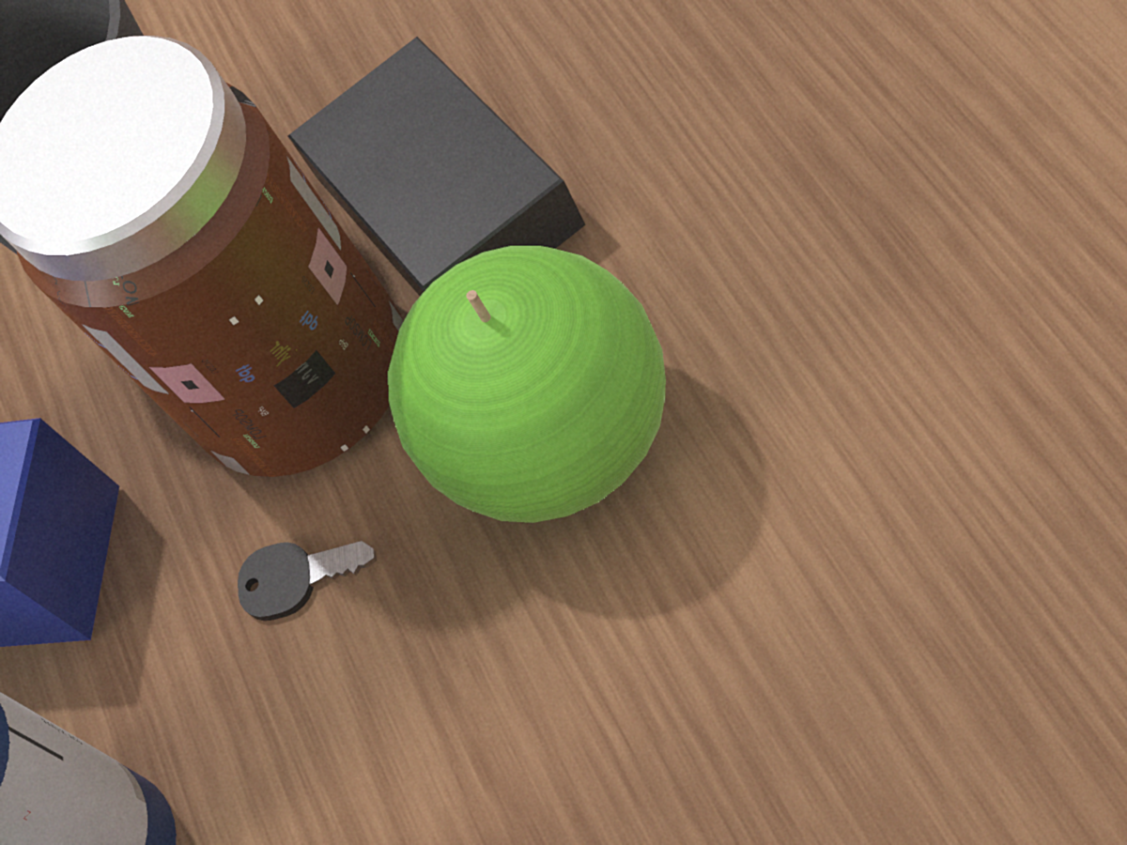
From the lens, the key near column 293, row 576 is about 45.1 cm away.
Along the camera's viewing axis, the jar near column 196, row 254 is 38.6 cm out.
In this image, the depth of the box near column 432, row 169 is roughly 47.8 cm.
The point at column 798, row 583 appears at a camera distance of 41.1 cm.
